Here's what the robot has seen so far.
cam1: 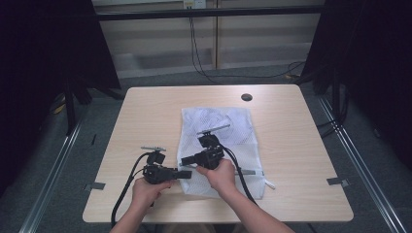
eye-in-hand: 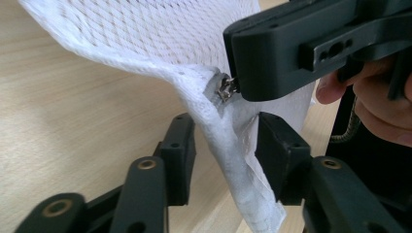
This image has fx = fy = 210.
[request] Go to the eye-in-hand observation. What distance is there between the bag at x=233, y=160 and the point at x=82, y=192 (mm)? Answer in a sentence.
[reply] The Euclidean distance from the bag at x=233, y=160 to the point at x=82, y=192 measures 76 millimetres.
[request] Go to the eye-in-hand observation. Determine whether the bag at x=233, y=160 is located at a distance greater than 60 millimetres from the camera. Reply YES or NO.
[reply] YES
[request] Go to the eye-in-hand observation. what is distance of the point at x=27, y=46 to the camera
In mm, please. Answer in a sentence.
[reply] The range from the camera to the point at x=27, y=46 is 108 millimetres.
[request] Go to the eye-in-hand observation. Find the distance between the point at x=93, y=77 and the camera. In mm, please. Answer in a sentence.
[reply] The point at x=93, y=77 appears at a camera distance of 125 millimetres.
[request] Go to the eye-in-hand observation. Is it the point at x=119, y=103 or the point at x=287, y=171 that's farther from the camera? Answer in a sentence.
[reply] Looking at the point at x=119, y=103 and the point at x=287, y=171, the one further back is the point at x=119, y=103.
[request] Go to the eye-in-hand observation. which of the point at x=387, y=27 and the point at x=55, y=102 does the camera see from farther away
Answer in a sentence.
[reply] Between the point at x=387, y=27 and the point at x=55, y=102, the one lying at greater depth is the point at x=55, y=102.
